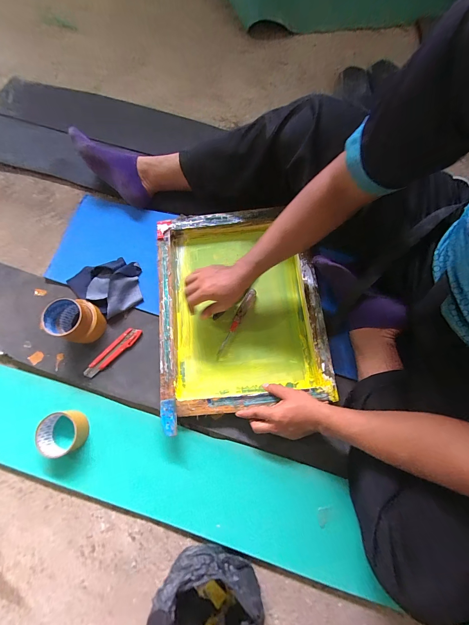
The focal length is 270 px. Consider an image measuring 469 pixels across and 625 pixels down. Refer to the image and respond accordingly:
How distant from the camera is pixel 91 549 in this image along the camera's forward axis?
52.9cm

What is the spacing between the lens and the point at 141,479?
1.806ft

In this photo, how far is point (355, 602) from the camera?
0.487 meters

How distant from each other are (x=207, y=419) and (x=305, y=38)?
3.612 ft

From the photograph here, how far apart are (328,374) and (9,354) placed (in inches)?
28.21

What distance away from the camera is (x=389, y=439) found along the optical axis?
1.324 ft

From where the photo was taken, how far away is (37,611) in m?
0.507

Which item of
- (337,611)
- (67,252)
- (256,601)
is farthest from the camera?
(67,252)

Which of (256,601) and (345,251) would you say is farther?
(345,251)

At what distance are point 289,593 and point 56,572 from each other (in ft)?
1.457

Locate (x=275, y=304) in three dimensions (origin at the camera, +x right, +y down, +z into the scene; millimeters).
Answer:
(96, -19, 631)

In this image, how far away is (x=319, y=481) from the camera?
528mm

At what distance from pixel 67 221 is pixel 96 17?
0.678 metres

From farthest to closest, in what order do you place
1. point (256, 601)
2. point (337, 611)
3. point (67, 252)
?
1. point (67, 252)
2. point (337, 611)
3. point (256, 601)

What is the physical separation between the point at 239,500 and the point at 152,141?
2.998ft

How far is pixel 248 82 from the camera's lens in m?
0.796

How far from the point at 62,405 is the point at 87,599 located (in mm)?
360

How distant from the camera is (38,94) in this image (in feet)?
2.542

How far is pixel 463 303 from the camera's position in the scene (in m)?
0.390

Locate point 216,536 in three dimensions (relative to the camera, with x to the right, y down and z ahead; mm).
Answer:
(-35, 427, 517)

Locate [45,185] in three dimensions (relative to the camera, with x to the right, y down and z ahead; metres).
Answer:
(-0.524, -0.353, 0.752)

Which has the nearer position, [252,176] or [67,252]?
[252,176]
